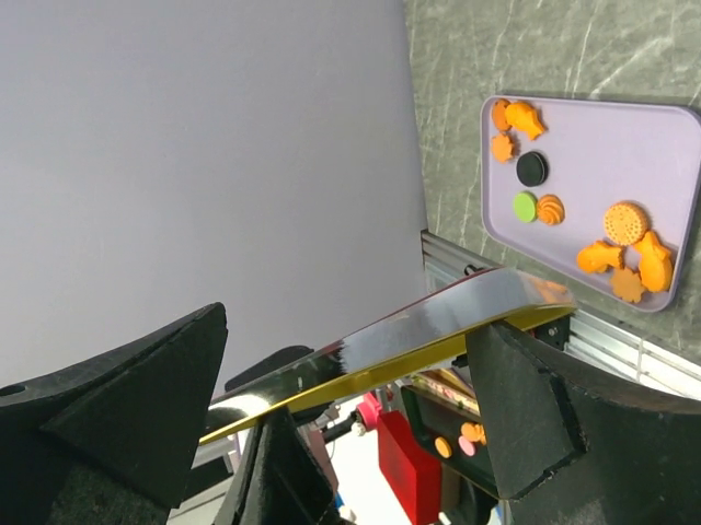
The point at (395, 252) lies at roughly 0.908 m from the camera.
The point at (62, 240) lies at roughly 0.663 m from the camera.
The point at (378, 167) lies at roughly 0.834 m from the camera.
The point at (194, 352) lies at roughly 0.121 m from the camera.
